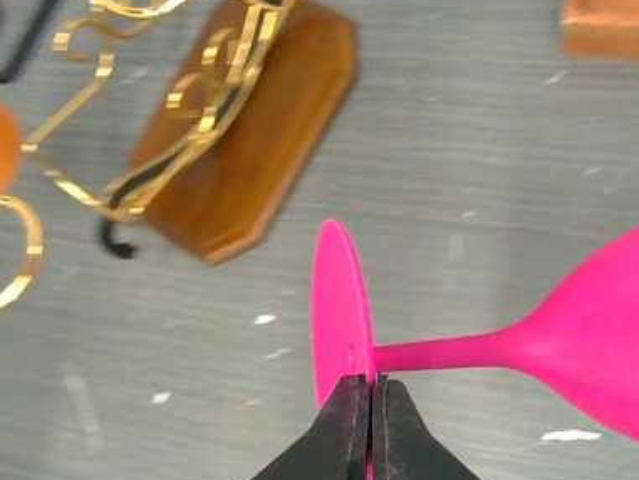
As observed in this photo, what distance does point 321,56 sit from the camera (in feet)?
1.670

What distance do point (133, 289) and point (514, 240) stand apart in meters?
0.305

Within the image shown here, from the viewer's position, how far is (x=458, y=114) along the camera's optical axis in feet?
1.583

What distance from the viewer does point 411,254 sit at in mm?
474

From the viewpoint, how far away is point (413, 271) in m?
0.472

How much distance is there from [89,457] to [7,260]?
0.619 feet

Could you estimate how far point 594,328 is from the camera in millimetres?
166

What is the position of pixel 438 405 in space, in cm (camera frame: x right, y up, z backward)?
(8.3, -11.5, -44.7)

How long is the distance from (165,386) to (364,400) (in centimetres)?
42.7

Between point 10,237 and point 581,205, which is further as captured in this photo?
point 10,237

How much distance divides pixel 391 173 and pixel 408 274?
0.076 meters

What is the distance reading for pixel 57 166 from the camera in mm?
597

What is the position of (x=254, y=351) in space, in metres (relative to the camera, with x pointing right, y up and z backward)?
(-0.049, -0.085, -0.502)

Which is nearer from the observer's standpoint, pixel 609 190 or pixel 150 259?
pixel 609 190

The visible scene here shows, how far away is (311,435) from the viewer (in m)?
0.104

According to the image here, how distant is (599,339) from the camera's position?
6.47 inches

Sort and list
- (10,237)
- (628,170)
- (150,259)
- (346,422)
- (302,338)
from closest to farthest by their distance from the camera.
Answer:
(346,422), (628,170), (302,338), (150,259), (10,237)

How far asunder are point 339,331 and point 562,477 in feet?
1.053

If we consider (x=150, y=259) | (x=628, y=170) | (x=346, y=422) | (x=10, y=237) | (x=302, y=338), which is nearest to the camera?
(x=346, y=422)

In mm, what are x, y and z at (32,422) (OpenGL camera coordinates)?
(-240, -153, -560)

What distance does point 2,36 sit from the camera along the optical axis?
0.646 metres

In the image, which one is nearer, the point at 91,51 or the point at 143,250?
the point at 143,250

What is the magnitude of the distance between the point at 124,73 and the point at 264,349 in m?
0.270
